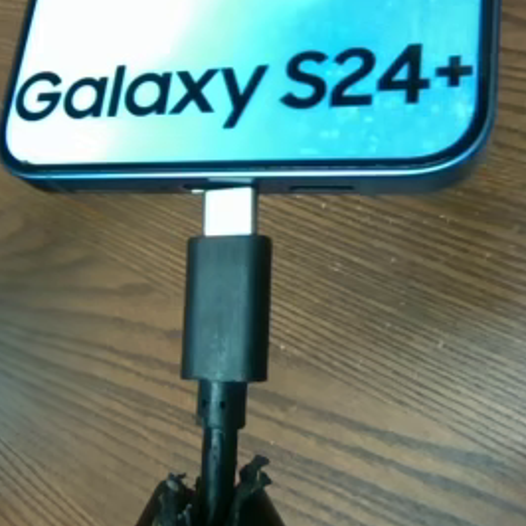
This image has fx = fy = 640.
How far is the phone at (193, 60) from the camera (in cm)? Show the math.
True span ≈ 7.3 cm
Edges: (16, 60), (495, 60)
Span in pixels = 495 - 16 = 479 px
Depth = focal length * true span / span in pixels = 640 * 7.3 / 479 = 9.8 cm
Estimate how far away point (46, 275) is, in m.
0.378
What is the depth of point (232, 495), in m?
0.087
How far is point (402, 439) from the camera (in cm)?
24.8
